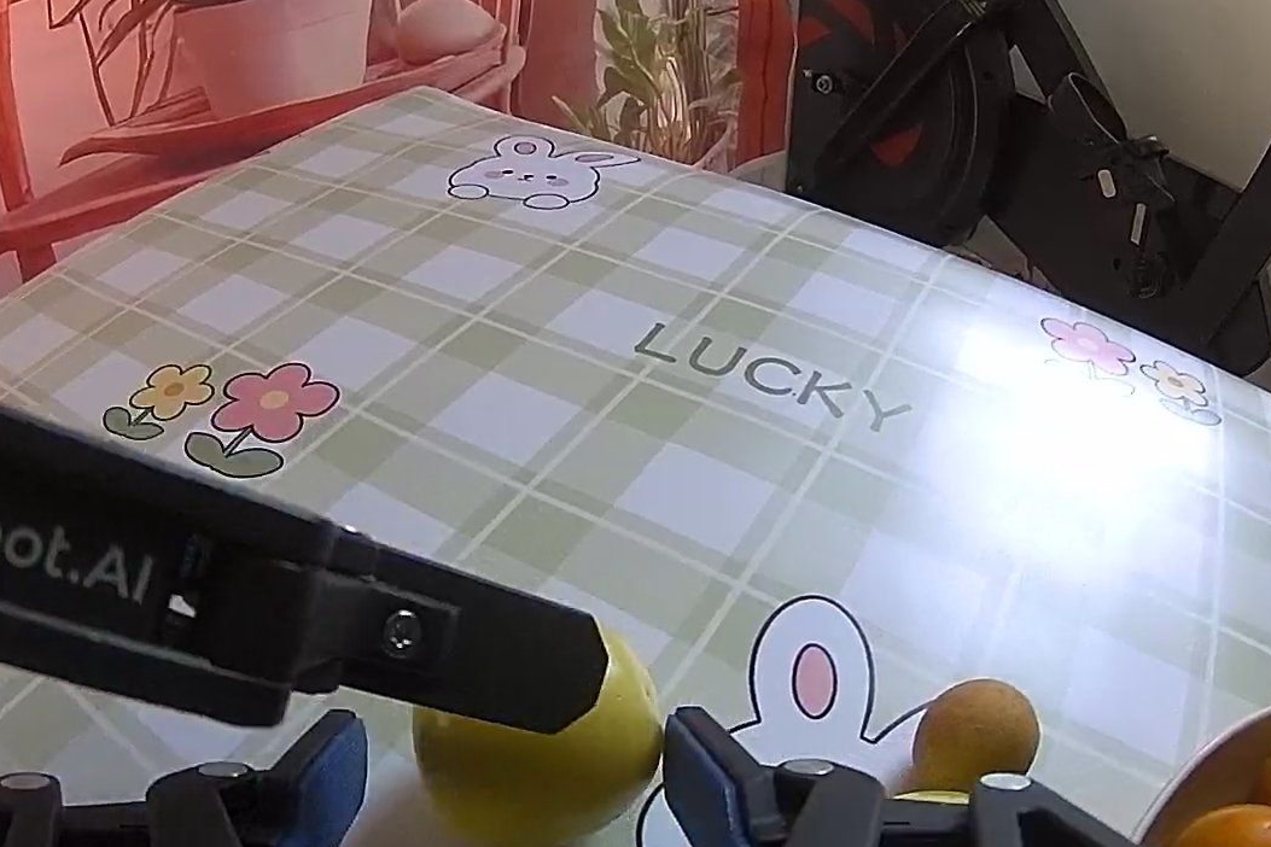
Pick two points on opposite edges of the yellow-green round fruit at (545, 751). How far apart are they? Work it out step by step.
Physical span: about 3.8 cm
Edge pixels: (432, 802), (656, 703)
Span in pixels = sqrt((656 - 432)^2 + (802 - 703)^2) = 245 px
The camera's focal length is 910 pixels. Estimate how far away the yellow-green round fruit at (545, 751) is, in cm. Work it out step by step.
Distance from the camera = focal length * physical span / span in pixels = 910 * 3.8 / 245 = 14.1 cm
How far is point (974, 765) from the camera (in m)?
0.156
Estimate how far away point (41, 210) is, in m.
0.505
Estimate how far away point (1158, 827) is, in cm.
13.0
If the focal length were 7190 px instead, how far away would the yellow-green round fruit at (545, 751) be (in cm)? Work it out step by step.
Distance from the camera = focal length * physical span / span in pixels = 7190 * 3.8 / 245 = 111.5 cm
